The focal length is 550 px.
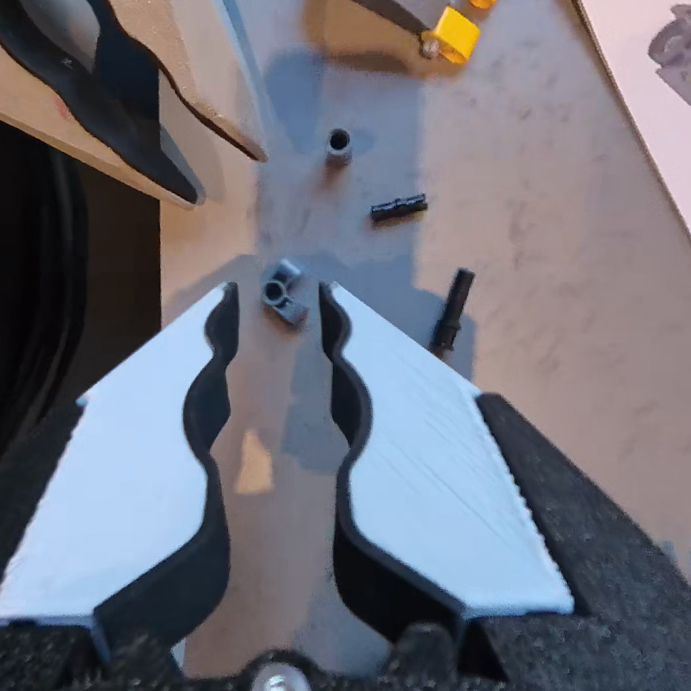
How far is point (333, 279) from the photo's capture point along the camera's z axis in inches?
6.66

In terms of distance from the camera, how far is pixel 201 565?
68 millimetres

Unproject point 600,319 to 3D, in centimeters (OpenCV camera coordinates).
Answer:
(7.3, -0.8, 17.1)

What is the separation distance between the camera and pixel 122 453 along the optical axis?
80 mm

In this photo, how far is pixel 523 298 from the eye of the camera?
170 millimetres

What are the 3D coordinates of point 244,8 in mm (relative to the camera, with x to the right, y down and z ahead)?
(-31, -101, 160)

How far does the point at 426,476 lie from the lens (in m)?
0.082

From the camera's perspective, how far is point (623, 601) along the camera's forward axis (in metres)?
0.069

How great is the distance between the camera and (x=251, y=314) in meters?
0.170

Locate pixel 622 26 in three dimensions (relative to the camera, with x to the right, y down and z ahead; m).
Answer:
(0.074, -0.087, 0.159)

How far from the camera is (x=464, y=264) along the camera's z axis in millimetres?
169

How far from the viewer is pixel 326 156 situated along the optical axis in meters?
0.165
